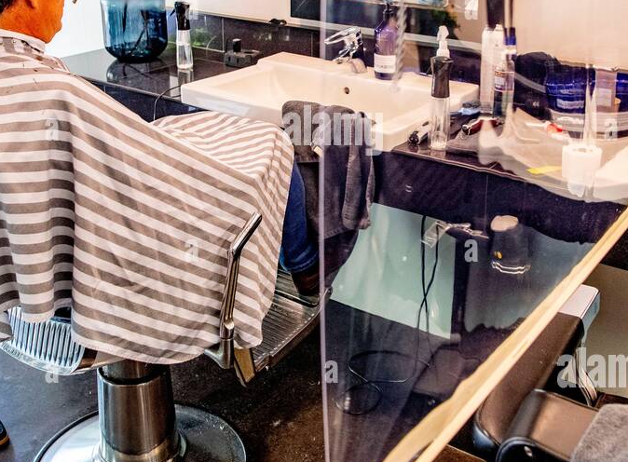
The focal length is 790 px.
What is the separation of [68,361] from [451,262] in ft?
3.05

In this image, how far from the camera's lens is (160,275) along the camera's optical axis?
162 centimetres

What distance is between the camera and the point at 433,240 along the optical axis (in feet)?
3.71

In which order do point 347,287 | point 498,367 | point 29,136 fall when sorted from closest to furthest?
point 347,287, point 498,367, point 29,136

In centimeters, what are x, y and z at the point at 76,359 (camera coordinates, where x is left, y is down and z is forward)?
(49, 26, 168)

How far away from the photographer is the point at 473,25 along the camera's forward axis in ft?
4.46

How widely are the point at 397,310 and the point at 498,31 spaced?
702 mm

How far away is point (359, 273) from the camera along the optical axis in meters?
1.00

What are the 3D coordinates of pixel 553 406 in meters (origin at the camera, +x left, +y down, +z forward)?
(-0.33, 0.24, 1.09)

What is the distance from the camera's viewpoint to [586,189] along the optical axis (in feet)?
4.68

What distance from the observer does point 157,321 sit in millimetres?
1656

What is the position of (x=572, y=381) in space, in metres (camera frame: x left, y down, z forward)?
(-0.49, 0.29, 1.52)

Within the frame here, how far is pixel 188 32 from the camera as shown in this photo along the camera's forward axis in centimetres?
306

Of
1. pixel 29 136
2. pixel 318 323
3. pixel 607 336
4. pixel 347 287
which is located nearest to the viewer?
pixel 347 287

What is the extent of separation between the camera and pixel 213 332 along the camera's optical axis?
1.73 metres

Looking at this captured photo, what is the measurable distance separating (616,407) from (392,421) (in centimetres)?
30

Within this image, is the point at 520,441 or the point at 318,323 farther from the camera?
the point at 318,323

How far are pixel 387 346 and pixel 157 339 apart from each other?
0.75m

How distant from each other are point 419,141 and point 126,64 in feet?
7.18

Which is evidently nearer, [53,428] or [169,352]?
[169,352]

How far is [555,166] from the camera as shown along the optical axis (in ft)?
4.48

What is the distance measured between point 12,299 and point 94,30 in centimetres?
247

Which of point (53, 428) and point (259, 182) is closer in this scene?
point (259, 182)
